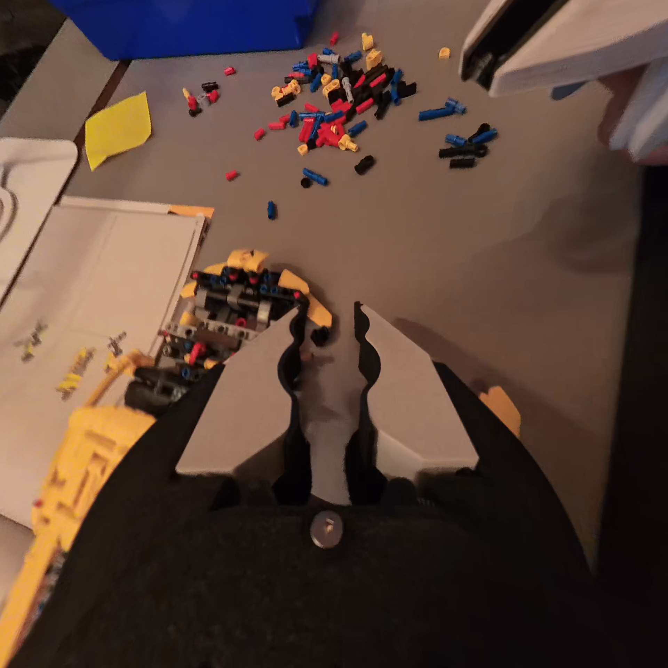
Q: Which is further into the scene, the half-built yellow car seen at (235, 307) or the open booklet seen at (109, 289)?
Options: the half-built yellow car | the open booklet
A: the open booklet
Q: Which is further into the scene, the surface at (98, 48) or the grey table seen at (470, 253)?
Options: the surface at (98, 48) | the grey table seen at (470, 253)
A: the surface at (98, 48)
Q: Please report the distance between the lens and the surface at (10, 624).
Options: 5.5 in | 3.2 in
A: 5.5 in
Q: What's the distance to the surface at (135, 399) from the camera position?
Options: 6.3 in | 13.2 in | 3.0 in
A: 6.3 in
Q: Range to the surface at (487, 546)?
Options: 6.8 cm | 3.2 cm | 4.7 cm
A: 4.7 cm
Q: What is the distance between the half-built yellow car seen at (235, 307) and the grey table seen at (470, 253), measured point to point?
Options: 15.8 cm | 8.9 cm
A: 15.8 cm
